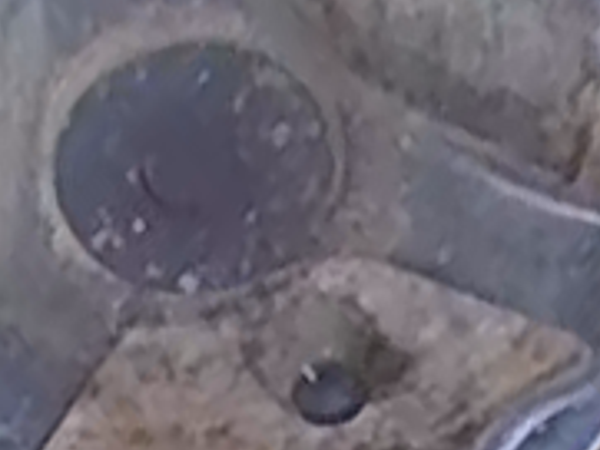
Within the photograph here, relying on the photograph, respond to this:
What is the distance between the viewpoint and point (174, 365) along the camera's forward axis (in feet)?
1.174

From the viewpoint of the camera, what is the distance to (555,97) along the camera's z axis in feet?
1.114

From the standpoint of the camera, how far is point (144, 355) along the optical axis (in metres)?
0.355

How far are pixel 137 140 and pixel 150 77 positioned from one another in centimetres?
1.2

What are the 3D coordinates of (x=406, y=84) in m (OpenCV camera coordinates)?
(0.018, -0.024, 0.336)

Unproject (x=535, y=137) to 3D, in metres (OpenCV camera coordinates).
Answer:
(0.041, -0.015, 0.342)

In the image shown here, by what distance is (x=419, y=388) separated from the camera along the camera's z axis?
14.37 inches

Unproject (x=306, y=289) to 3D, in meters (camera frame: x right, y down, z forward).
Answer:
(0.001, 0.012, 0.352)

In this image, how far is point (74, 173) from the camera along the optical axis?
29.6 cm

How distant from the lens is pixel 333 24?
0.329m

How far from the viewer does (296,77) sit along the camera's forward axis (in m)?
0.292

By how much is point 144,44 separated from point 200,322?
0.082m

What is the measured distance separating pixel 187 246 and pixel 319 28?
49mm

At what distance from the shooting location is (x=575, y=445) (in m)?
0.310

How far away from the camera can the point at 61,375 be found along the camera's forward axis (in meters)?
0.310
